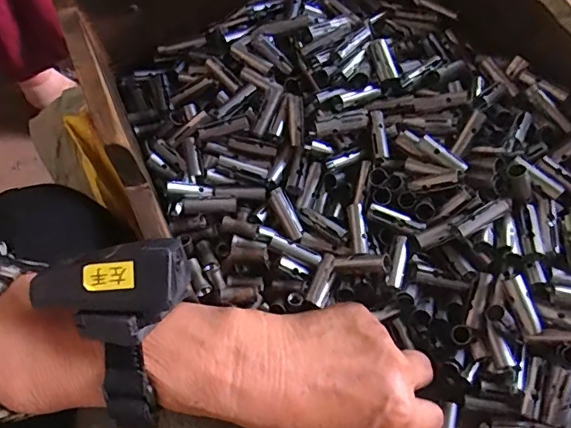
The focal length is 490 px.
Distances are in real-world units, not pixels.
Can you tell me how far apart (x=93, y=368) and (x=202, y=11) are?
296 millimetres

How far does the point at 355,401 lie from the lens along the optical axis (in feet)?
0.820

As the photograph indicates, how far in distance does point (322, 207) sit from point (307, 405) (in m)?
0.154

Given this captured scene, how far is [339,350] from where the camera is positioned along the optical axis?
26.2 cm

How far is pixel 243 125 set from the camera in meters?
0.362

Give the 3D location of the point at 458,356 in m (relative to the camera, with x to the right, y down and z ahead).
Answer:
(0.110, 0.091, 0.311)

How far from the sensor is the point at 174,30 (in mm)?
411

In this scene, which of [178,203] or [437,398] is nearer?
[437,398]

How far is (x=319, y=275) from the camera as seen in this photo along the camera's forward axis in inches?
12.92

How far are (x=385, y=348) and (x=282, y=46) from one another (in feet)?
0.833

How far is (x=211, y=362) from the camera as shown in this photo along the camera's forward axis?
248 mm

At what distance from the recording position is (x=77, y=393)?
252 mm

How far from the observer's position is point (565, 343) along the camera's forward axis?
302mm

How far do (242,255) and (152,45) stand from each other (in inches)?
8.26

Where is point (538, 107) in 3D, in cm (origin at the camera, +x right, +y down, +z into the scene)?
(18.0, -7.6, 34.7)

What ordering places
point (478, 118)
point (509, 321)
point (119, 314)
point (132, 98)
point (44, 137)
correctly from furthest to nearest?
point (44, 137) > point (132, 98) > point (478, 118) > point (509, 321) > point (119, 314)

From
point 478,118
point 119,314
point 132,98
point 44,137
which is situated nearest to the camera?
point 119,314

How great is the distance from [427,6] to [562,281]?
26.9cm

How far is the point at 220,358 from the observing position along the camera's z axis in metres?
0.250

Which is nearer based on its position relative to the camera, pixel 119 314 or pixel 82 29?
pixel 119 314

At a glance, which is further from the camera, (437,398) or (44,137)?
(44,137)

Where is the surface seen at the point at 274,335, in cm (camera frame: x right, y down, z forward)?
(-0.6, 6.6, 26.3)

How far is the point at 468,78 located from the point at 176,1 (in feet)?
0.776
